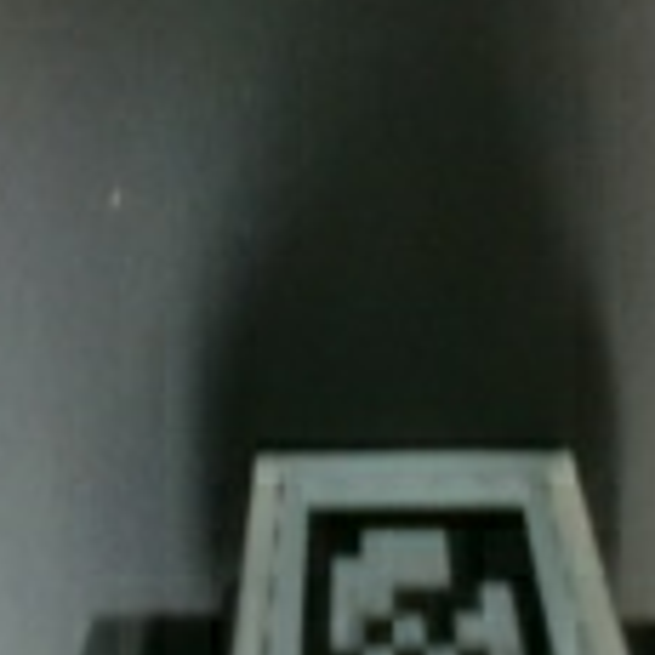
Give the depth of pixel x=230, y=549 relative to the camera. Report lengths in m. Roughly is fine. About 0.09 meters
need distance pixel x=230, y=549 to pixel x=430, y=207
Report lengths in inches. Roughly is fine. About 1 inch
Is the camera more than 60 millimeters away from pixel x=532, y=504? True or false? True
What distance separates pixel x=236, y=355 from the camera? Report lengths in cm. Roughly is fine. About 9 centimeters
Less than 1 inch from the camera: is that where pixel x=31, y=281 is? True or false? False
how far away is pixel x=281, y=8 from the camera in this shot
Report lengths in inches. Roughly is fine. About 3 inches
